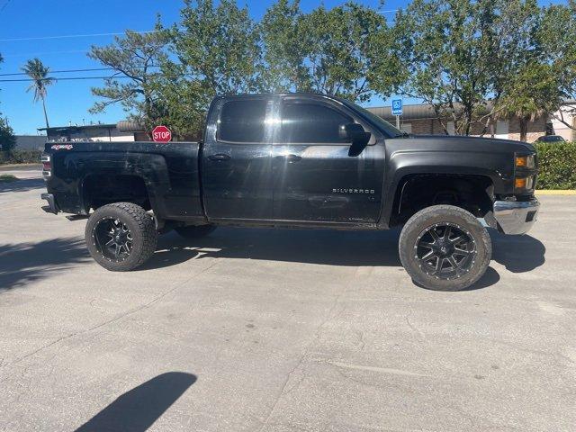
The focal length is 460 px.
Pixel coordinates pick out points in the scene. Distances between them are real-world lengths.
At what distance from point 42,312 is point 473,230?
13.8ft

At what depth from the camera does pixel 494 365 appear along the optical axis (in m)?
3.16

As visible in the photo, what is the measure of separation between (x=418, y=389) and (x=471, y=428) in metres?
0.44

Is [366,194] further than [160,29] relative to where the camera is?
No

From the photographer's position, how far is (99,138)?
4556 cm

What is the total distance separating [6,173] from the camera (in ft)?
111

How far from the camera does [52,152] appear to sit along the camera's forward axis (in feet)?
19.1

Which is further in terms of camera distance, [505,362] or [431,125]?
[431,125]

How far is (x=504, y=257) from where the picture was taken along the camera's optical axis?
19.1 ft

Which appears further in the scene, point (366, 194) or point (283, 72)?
point (283, 72)

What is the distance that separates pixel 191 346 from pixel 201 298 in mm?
1101

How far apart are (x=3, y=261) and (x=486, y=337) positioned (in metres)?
6.19

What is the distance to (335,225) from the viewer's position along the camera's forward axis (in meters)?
4.98

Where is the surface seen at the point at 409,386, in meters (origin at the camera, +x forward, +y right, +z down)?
(2.94, 0.78, 1.09)

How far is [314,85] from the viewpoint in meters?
16.1

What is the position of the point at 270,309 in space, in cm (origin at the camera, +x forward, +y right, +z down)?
(430, -16, 87)

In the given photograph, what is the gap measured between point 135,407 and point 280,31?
1491 cm

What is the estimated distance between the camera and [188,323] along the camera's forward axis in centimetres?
400

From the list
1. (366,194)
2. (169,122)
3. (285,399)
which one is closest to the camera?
(285,399)

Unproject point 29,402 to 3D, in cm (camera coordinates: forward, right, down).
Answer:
(284, -160, 115)

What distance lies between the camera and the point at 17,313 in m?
4.30

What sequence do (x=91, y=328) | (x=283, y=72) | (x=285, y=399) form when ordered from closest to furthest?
(x=285, y=399)
(x=91, y=328)
(x=283, y=72)

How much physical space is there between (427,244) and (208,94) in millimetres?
13843
